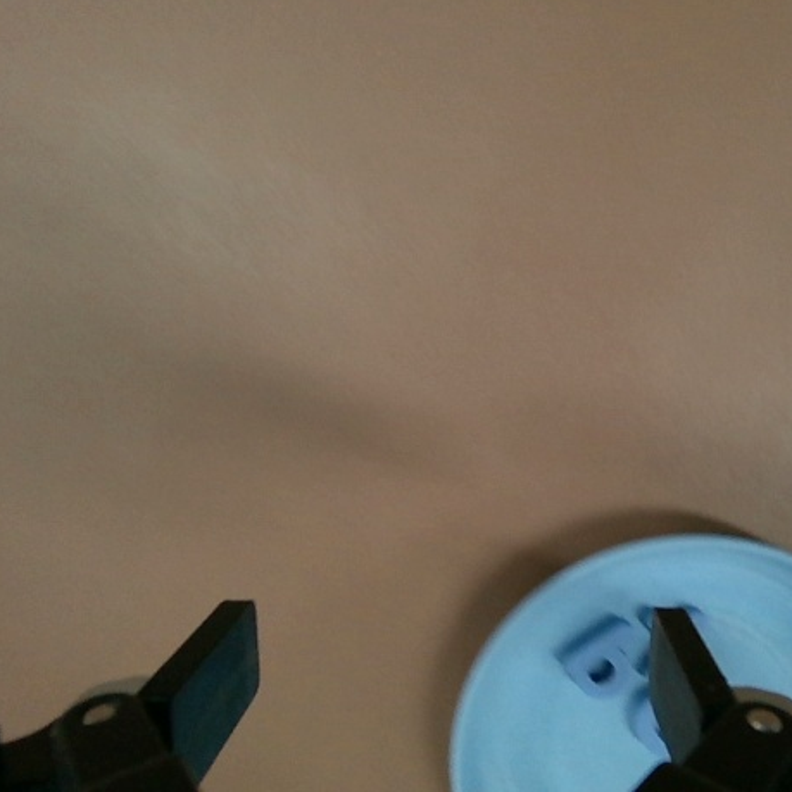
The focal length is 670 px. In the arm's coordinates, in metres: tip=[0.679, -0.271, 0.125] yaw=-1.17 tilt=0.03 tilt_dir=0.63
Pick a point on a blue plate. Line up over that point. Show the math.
Blue plate: pixel (554, 715)
Spot straight below the gripper: (475, 512)
Offset right in the picture ~ 0.032 m
Offset up in the picture ~ -0.091 m
Picture right, in the arm's axes = (cos(yaw), sin(yaw)) = (cos(-1.17), sin(-1.17)) = (0.390, -0.921)
Picture up, in the arm's axes = (-sin(yaw), cos(yaw)) = (0.921, 0.390)
Move = offset right * picture right + offset up * picture up = 0.032 * (0.390, -0.921) + (-0.091) * (0.921, 0.390) = (-0.071, -0.065) m
Goal = tip + move = (0.679, -0.271) + (-0.071, -0.065) = (0.608, -0.336) m
Length of the move = sqrt((-0.071)**2 + (-0.065)**2) = 0.096 m
Lined up already (within 0.02 m)? 0.096 >= 0.02, so no
